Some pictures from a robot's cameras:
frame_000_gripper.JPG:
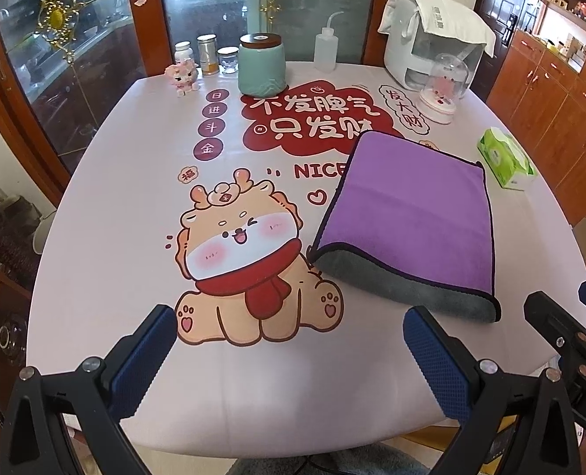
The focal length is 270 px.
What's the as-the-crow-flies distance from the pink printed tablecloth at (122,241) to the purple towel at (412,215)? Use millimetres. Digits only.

451

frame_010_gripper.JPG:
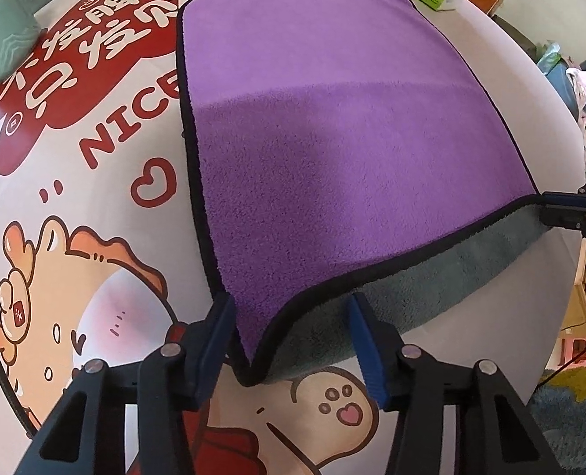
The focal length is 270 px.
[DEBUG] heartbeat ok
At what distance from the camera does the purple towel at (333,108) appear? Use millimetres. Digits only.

162

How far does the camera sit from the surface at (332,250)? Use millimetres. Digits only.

142

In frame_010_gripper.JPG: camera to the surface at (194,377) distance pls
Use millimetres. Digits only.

66

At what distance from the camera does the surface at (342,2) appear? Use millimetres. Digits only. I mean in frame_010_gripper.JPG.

201

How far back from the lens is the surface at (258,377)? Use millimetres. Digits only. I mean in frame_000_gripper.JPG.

276

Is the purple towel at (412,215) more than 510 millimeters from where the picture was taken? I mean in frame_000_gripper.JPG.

no

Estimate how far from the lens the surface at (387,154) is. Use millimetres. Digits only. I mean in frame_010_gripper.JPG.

161

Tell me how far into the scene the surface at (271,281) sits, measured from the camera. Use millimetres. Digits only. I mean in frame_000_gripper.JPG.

337

